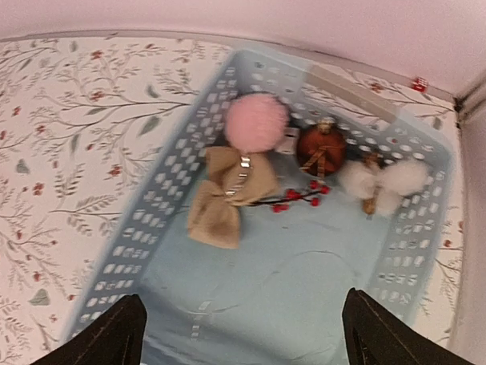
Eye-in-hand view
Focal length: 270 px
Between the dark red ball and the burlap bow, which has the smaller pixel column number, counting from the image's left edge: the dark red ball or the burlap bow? the burlap bow
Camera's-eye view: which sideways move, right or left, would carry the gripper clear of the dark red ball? left
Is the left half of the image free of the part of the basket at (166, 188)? no
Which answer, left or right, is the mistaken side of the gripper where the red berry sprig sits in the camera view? left
